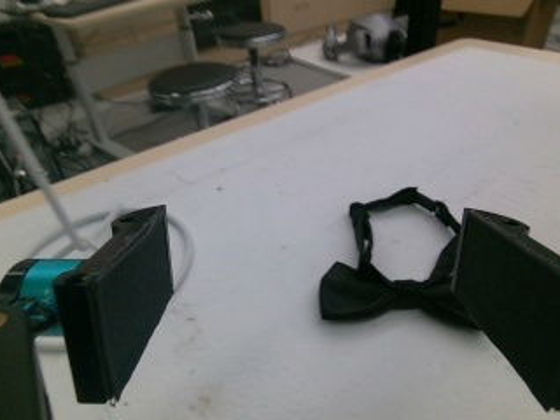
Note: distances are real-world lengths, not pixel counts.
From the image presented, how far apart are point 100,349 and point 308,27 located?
337.0cm

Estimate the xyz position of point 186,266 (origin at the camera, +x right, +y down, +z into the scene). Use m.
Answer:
(-0.068, 0.041, 0.274)

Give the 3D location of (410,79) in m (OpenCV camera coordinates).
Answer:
(0.184, -0.184, 0.536)

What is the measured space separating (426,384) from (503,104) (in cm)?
38.4

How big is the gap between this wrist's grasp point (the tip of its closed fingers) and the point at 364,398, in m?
0.124

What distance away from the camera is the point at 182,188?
361 mm

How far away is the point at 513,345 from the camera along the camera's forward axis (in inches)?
3.16

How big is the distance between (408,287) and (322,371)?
7.2 centimetres

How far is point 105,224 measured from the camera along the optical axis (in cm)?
31.9

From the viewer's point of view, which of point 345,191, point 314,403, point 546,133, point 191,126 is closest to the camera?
point 314,403

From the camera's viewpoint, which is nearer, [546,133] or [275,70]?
[546,133]

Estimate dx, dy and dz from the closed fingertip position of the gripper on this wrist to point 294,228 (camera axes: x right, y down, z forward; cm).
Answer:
(0.4, 0.7, 18.9)

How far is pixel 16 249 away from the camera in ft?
1.004

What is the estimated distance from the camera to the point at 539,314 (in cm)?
7.2

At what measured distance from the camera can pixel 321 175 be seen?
358 millimetres

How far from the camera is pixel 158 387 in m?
0.205

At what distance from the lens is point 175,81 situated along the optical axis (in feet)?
4.226

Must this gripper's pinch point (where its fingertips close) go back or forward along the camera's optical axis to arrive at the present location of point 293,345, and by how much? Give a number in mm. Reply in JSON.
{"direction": "forward", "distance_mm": 106}

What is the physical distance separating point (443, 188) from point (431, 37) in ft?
4.364

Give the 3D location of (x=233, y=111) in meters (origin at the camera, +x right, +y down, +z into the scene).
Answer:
(-0.237, -0.503, 1.931)

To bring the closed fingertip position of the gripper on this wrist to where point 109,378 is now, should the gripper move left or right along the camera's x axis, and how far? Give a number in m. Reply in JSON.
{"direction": "left", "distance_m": 0.038}

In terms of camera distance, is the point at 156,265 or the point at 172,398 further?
the point at 172,398

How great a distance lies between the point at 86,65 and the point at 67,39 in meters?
0.146

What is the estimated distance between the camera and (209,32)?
246.0 cm

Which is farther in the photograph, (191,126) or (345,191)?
(191,126)

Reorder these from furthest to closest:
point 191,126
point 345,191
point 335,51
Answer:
point 335,51, point 191,126, point 345,191

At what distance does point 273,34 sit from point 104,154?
96.8 centimetres
